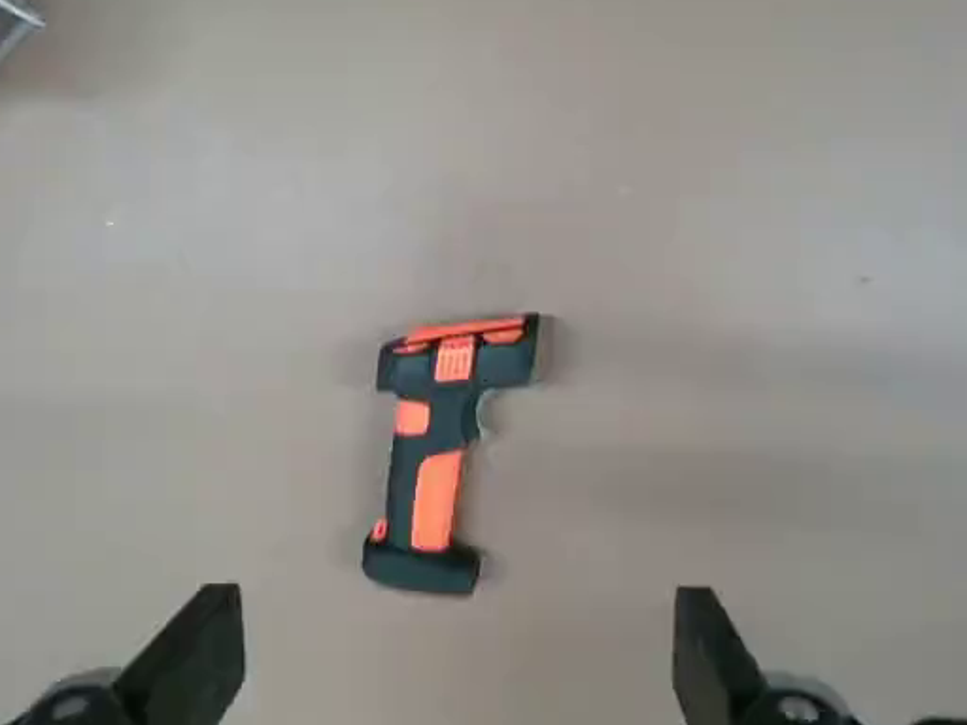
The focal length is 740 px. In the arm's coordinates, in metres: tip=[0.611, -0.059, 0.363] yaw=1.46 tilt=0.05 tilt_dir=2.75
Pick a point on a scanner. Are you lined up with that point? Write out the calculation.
Scanner: at (442, 450)
Where the gripper would land: (492, 391)
Offset right in the picture ~ -0.030 m
Offset up in the picture ~ -0.031 m
Picture right, in the arm's axes = (cos(yaw), sin(yaw)) = (cos(1.46), sin(1.46)) = (0.111, 0.994)
Picture up, in the arm's axes = (-sin(yaw), cos(yaw)) = (-0.994, 0.111)
Move = offset right * picture right + offset up * picture up = -0.030 * (0.111, 0.994) + (-0.031) * (-0.994, 0.111) = (0.027, -0.033) m
Target = tip + move = (0.611, -0.059) + (0.027, -0.033) = (0.638, -0.092) m
Length of the move = sqrt(0.027**2 + (-0.033)**2) = 0.043 m
Lined up (within 0.02 m)? 0.043 >= 0.02, so no
